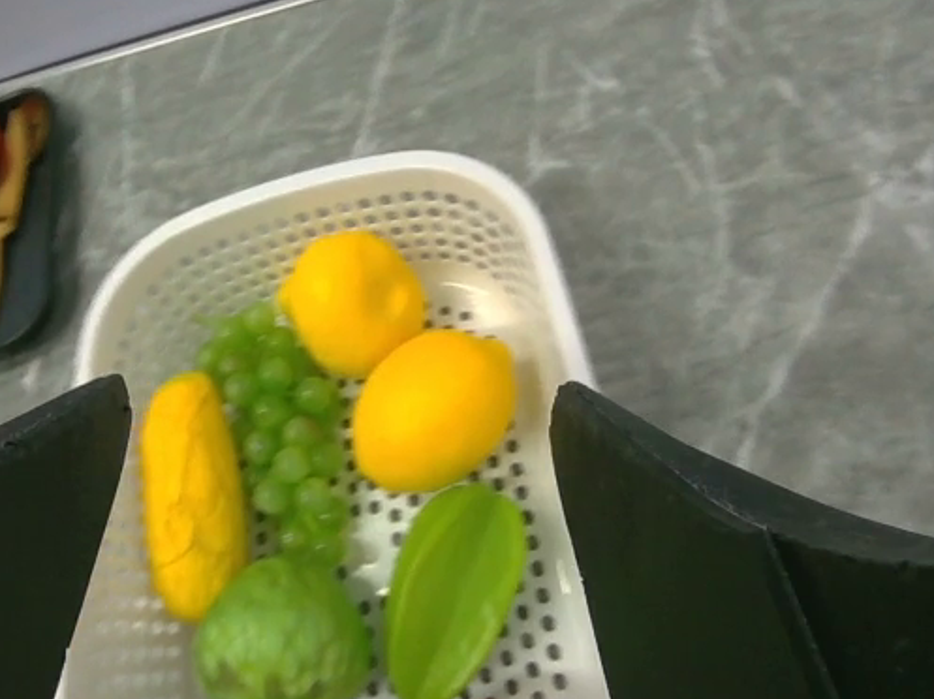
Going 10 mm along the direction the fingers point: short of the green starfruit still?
Yes.
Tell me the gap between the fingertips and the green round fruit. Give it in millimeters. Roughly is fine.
Estimated at 187 mm.
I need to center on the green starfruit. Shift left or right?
Right!
